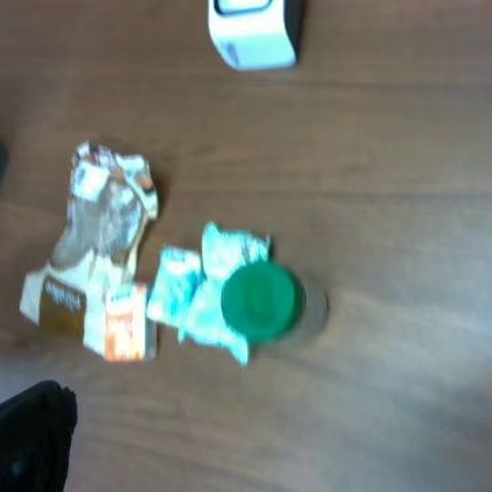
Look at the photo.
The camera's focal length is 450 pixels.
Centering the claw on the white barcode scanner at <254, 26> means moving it 5.0 centimeters left and 8.6 centimeters up.
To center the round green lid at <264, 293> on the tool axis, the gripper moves 3.0 centimeters left and 11.0 centimeters down.
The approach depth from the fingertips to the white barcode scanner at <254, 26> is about 43.0 centimeters.
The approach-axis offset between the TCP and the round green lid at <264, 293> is 23.2 centimeters.
